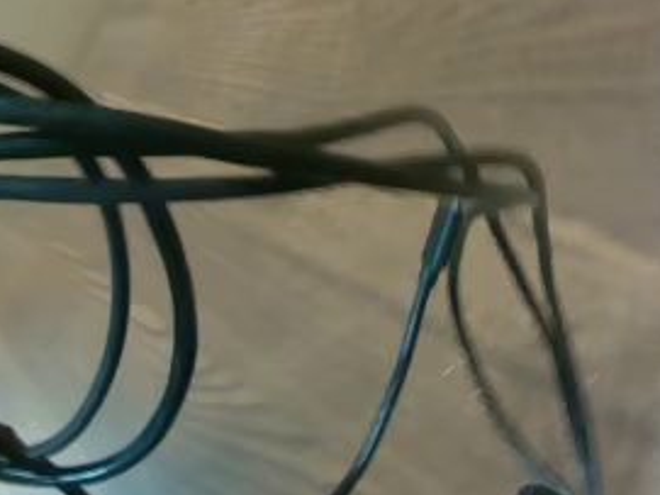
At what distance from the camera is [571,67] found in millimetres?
458

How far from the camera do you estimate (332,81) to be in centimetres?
59.1

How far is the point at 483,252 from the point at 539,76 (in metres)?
0.11

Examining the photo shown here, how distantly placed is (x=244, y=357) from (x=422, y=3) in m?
0.27

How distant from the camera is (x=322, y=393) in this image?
1.542 feet

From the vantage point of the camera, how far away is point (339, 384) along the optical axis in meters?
0.47

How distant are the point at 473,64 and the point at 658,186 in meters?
0.15

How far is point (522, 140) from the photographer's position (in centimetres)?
45.8

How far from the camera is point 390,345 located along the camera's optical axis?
454mm

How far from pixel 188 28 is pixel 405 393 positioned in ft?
1.64

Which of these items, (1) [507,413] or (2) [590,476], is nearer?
(2) [590,476]

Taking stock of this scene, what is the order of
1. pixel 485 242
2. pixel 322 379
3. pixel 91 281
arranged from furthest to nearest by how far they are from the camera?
pixel 91 281
pixel 322 379
pixel 485 242

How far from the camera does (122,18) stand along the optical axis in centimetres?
91.4

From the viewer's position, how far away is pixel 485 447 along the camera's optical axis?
1.289ft

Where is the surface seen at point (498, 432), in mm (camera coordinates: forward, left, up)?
(391, -76, -86)

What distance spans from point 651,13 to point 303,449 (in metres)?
0.30

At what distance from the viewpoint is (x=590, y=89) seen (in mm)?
443

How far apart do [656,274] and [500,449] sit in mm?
104

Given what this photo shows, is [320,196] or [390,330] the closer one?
[390,330]

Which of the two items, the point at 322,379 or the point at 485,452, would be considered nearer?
the point at 485,452

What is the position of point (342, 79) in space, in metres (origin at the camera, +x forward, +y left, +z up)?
(0.585, -0.007, 0.122)

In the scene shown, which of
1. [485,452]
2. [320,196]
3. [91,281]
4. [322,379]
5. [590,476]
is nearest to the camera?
[590,476]

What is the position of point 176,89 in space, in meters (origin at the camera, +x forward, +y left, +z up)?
(0.747, 0.148, 0.153)
